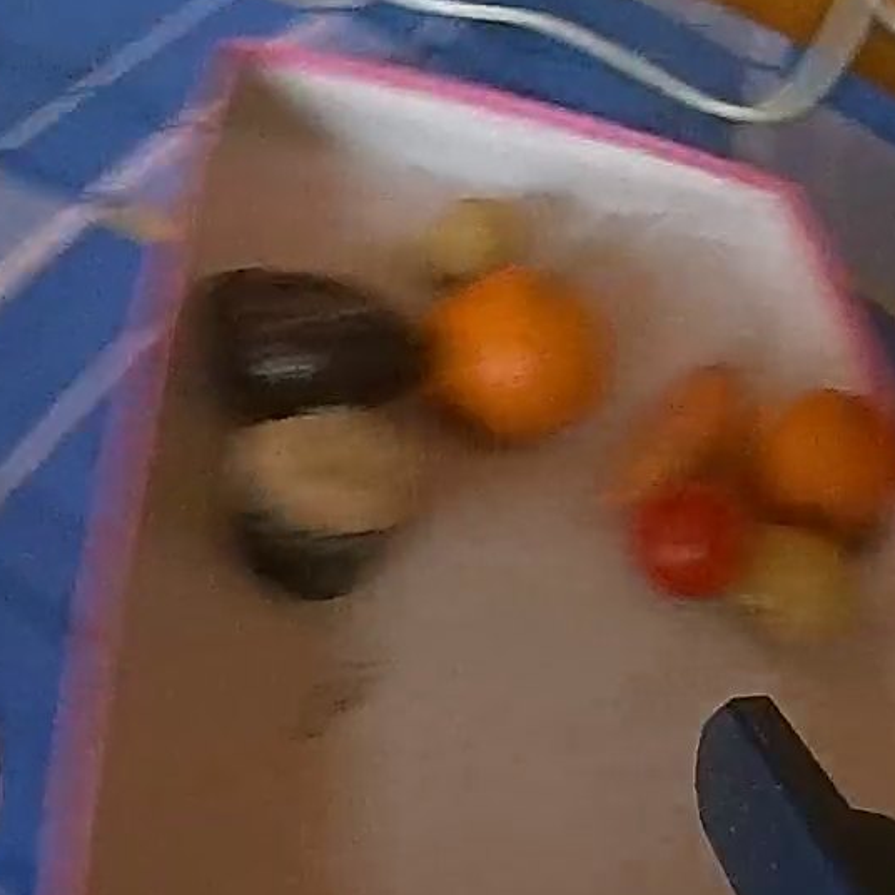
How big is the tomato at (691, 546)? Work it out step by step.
Physical size ≈ 2.6 cm
Edge pixels: (691, 481), (691, 596)
Size in pixels = 596 − 481 = 115 px
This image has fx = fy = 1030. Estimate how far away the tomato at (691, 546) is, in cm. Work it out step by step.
Distance = focal length × physical size ÷ size in pixels = 1030 × 2.6 ÷ 115 = 23.3 cm
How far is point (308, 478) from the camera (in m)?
0.192
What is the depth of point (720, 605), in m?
0.229
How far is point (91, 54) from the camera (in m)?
0.330
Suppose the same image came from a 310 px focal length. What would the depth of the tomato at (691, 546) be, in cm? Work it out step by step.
Distance = focal length × physical size ÷ size in pixels = 310 × 2.6 ÷ 115 = 7.0 cm
